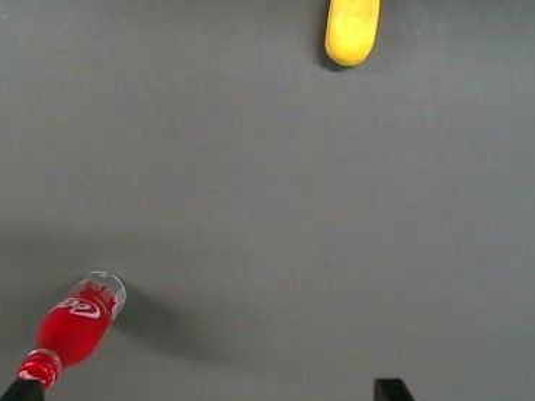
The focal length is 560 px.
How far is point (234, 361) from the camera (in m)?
0.616
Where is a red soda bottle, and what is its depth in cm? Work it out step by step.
Position in the image: (74, 327)
Edge pixels: (49, 314), (94, 345)
Apparent size = sqrt((94 - 49)^2 + (345 - 314)^2) = 55 px
Actual size ≈ 4.8 cm
Depth = focal length * actual size / apparent size = 560 * 4.8 / 55 = 48.9 cm
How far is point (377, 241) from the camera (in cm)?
59.2
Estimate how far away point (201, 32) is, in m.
0.556
